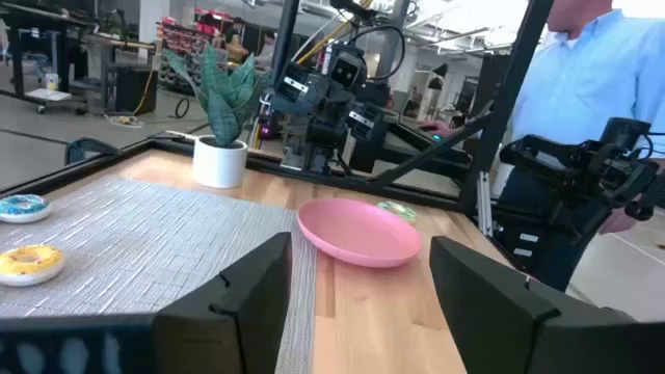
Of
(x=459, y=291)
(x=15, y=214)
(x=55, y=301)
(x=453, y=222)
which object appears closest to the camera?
(x=459, y=291)

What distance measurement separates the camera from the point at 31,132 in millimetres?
2711

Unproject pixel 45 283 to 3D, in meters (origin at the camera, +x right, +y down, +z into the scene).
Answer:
(-0.275, 0.087, 0.315)

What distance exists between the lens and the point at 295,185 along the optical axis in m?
0.713

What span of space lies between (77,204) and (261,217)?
0.822ft

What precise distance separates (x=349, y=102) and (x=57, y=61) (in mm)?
4238

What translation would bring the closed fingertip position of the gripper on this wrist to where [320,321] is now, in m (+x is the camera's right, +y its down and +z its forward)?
(-0.025, 0.113, 0.229)

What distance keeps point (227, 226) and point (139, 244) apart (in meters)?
0.112

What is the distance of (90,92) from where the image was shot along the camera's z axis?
3.678 metres

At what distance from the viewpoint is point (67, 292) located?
1.013 ft

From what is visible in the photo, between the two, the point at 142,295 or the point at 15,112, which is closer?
the point at 142,295

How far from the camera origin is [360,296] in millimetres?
394

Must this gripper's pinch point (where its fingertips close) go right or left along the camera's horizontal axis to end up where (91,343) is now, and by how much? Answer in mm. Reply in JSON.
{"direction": "left", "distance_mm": 36}

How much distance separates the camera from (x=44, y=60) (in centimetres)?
342.6

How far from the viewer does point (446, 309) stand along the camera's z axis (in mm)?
95

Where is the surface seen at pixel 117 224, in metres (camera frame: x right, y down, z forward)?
(-0.280, 0.044, 0.429)

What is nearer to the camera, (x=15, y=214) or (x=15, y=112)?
(x=15, y=214)

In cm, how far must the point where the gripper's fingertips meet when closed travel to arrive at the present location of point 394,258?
36.9

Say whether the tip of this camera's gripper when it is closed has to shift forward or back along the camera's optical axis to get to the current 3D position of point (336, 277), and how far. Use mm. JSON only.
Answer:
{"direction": "forward", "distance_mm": 312}

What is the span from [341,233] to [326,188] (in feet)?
0.761

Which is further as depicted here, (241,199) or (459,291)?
(241,199)

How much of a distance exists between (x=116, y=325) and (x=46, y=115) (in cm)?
428.7

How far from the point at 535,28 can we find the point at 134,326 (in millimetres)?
882

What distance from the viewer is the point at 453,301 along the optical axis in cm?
9.1

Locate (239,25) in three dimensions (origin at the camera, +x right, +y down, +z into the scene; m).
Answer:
(-1.101, -1.900, 3.835)

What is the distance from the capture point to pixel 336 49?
58.1 centimetres

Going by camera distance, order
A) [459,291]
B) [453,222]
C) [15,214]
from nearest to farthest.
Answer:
[459,291], [15,214], [453,222]
